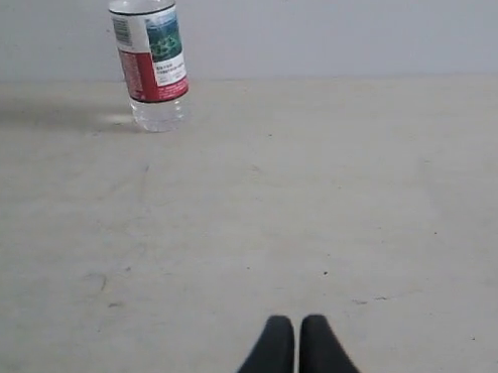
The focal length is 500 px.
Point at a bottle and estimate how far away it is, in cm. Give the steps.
Position in the image: (145, 20)
Endpoints: (123, 67), (182, 57)
Size in pixels = √((182 − 123)² + (67 − 57)²) = 60 px
Physical size ≈ 6.1 cm
Depth = focal length × physical size / size in pixels = 500 × 6.1 / 60 = 50.8 cm
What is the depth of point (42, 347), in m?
0.331
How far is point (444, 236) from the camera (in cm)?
41.1
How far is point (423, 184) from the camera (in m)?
0.469
